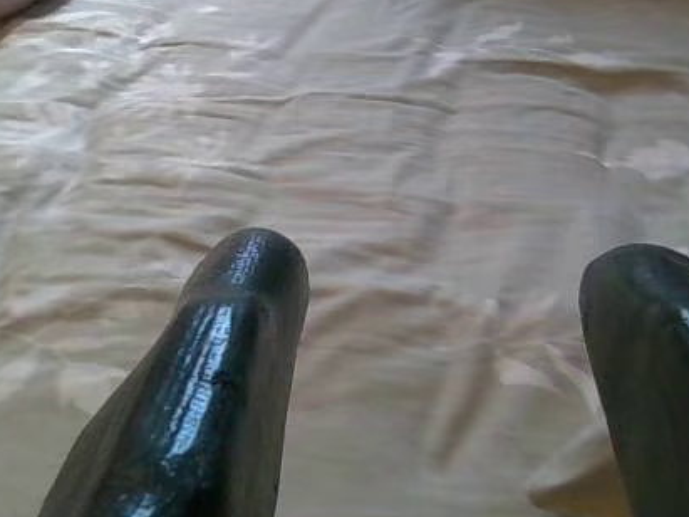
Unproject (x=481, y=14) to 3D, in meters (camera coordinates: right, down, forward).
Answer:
(0.150, -0.267, 0.726)

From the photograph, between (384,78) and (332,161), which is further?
(384,78)

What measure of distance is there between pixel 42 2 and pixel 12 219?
348mm

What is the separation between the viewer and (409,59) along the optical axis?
657mm

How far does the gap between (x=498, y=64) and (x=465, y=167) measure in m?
0.172

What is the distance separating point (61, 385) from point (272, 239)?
32.7cm

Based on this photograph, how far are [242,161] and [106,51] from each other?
226mm

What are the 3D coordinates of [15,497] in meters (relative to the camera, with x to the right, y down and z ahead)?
(-0.158, 0.115, 0.341)

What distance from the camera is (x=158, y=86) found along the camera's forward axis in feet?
2.017

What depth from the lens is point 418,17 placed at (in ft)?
2.358

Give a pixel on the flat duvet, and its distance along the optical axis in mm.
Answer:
[411, 121], 583 mm

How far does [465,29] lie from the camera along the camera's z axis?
0.703 meters

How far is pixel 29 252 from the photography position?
18.13 inches

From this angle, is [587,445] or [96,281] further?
[96,281]

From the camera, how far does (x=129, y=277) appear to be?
445 millimetres

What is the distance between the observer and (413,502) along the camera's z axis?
0.335m

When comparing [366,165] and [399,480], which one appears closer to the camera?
[399,480]

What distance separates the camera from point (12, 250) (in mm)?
462
